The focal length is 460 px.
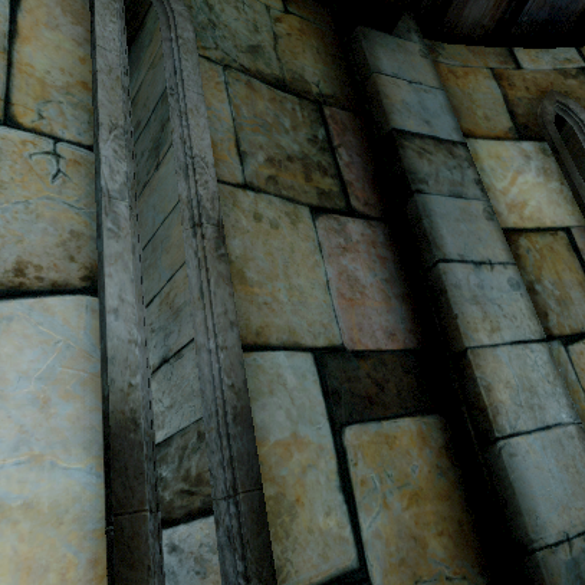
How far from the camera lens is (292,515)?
1.21 metres

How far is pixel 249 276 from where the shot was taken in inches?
60.2

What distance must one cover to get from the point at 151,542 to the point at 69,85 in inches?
50.1

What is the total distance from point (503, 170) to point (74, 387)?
243cm

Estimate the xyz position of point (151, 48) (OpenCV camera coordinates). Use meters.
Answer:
(-0.53, -0.95, 1.93)

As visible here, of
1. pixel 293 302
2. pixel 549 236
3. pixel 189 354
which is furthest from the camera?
pixel 549 236

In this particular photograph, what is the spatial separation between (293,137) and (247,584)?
65.4 inches

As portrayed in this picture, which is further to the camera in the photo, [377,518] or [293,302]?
[293,302]

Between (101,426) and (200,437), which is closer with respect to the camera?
(101,426)

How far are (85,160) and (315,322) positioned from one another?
83cm

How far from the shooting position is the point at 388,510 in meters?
1.37

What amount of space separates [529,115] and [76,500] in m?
3.10

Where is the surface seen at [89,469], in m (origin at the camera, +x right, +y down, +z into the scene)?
(-0.42, 0.38, 1.00)

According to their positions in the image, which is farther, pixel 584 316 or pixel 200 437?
pixel 584 316

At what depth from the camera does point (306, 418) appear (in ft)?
4.54

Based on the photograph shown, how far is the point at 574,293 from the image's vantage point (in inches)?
87.5

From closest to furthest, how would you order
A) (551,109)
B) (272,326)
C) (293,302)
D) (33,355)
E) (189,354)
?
1. (33,355)
2. (189,354)
3. (272,326)
4. (293,302)
5. (551,109)

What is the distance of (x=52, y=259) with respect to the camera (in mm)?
1174

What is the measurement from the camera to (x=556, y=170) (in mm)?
2635

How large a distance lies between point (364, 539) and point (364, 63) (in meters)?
2.21

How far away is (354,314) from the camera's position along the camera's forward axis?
5.57ft

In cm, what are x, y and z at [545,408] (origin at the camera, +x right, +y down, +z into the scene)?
(100, 46, 168)

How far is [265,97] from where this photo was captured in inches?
80.5
